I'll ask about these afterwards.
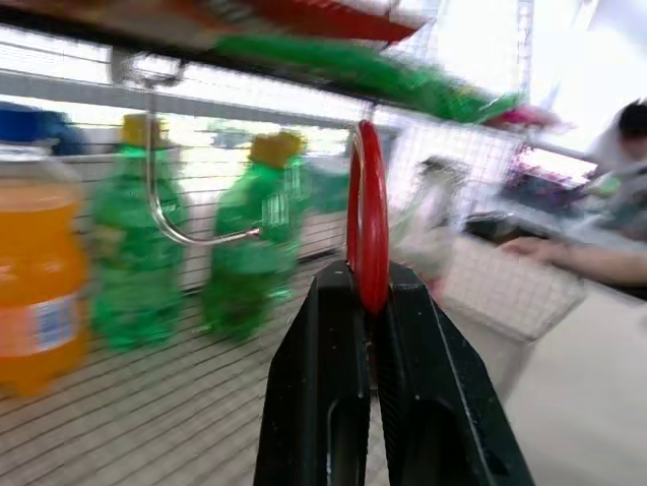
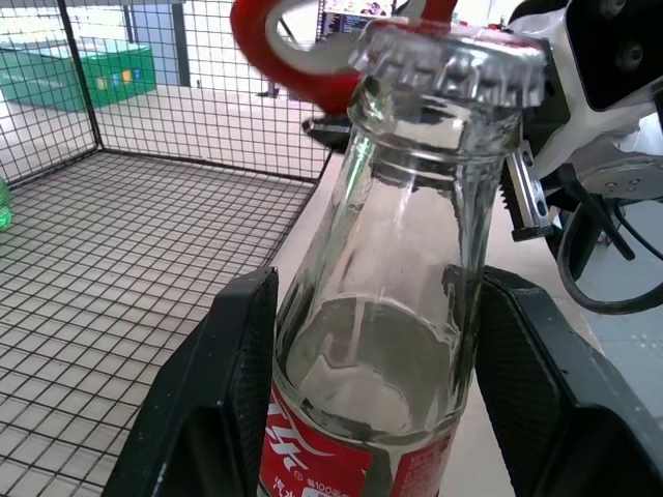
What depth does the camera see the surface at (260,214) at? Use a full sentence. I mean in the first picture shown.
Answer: The depth of the surface at (260,214) is 28.6 centimeters.
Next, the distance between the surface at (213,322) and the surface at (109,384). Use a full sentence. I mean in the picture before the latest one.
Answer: The surface at (109,384) lies at a distance from the surface at (213,322) of about 8.7 centimeters.
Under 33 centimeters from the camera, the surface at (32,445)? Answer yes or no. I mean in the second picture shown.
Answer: Yes.
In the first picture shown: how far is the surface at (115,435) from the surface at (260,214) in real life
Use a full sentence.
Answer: The actual distance between the surface at (260,214) and the surface at (115,435) is close to 16.1 centimeters.
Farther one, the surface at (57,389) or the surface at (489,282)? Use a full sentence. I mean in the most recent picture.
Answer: Given the surface at (57,389) and the surface at (489,282), the farther one from the lens is the surface at (57,389).
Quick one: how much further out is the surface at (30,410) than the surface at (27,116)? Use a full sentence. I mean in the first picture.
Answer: The extra depth of the surface at (30,410) over the surface at (27,116) is 3.4 centimeters.
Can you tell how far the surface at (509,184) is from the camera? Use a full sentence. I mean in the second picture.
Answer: Measured from the camera, the surface at (509,184) is 15.3 centimeters away.
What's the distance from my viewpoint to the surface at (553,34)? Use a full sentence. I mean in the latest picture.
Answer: The image puts the surface at (553,34) at a depth of 14.9 centimeters.
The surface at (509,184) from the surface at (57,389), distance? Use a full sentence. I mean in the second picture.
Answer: The actual distance between the surface at (509,184) and the surface at (57,389) is close to 23.4 centimeters.
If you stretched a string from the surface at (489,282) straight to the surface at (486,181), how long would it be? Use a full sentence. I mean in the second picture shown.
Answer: The 3D distance between the surface at (489,282) and the surface at (486,181) comes to 2.2 centimeters.
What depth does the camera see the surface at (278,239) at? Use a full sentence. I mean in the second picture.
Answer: The surface at (278,239) sits 33.4 centimeters from the camera.
